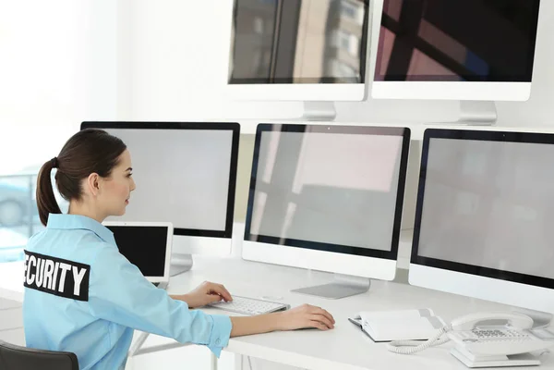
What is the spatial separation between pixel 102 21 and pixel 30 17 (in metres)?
0.32

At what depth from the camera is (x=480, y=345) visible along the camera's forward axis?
4.76ft

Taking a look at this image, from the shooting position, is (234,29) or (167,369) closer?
(234,29)

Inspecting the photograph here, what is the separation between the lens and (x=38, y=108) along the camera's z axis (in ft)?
10.5

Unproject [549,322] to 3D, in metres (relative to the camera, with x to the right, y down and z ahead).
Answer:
(0.64, 0.32, 1.72)

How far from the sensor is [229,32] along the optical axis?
250 centimetres

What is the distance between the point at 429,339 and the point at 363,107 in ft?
3.86

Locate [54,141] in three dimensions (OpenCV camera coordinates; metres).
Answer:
(-0.99, -0.20, 3.27)

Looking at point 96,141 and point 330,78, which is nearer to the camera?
point 96,141

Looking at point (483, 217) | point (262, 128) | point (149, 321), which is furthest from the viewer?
point (262, 128)

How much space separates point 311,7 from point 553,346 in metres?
1.26

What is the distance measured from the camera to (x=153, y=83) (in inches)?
128

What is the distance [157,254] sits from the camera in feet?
6.81

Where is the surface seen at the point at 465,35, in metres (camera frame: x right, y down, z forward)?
(0.52, -0.41, 2.00)

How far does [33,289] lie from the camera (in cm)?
154

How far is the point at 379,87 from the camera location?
85.7 inches

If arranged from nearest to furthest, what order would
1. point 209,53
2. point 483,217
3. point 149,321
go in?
1. point 149,321
2. point 483,217
3. point 209,53

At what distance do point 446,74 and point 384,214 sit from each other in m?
0.43

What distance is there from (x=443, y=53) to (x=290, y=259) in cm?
72

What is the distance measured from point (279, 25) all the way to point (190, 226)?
0.71 meters

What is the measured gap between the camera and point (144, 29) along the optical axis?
3.27 m

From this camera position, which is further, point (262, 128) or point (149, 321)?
point (262, 128)

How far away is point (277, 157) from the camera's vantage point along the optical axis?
2.16 meters
